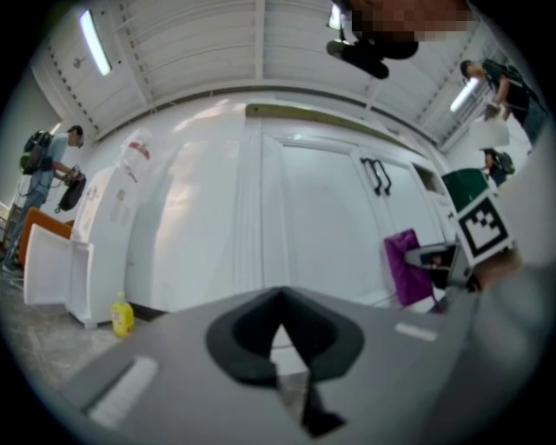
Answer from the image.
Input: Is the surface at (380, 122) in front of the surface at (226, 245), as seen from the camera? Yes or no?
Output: No
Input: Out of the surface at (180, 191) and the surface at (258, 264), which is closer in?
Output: surface at (258, 264)
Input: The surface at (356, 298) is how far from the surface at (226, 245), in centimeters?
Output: 63.5
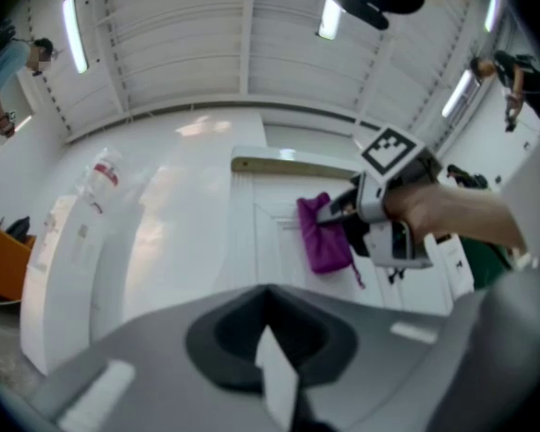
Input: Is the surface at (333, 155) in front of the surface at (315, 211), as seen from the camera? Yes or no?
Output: No
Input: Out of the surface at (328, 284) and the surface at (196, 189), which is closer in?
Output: surface at (328, 284)
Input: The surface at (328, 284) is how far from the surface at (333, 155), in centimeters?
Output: 178.0
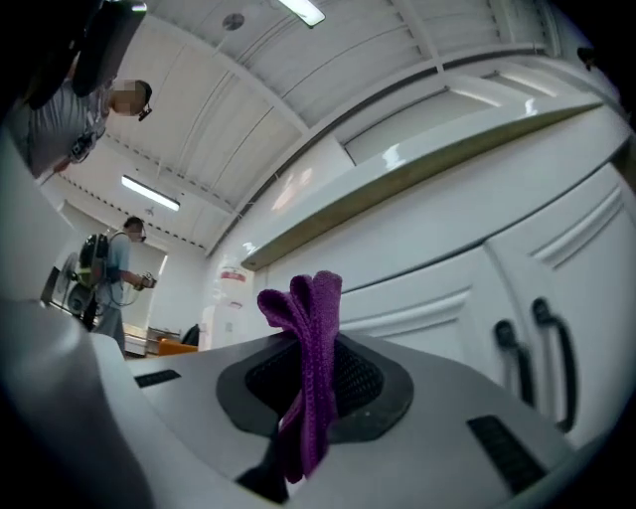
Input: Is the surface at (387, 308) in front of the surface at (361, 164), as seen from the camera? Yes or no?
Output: Yes
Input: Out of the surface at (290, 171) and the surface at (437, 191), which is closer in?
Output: surface at (437, 191)
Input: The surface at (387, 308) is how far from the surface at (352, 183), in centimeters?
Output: 13.9
